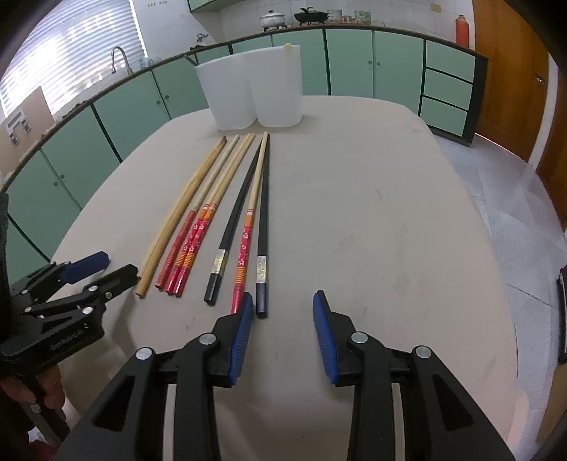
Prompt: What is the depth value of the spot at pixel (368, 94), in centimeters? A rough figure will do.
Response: approximately 130 cm

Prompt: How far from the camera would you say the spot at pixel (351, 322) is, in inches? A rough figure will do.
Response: approximately 4 in

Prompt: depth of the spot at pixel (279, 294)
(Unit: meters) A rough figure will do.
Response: approximately 0.13 m

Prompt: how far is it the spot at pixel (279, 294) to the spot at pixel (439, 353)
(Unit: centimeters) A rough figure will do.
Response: approximately 11 cm

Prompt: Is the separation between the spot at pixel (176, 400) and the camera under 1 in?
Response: no

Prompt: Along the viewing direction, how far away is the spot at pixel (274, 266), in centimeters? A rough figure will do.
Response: approximately 15 cm

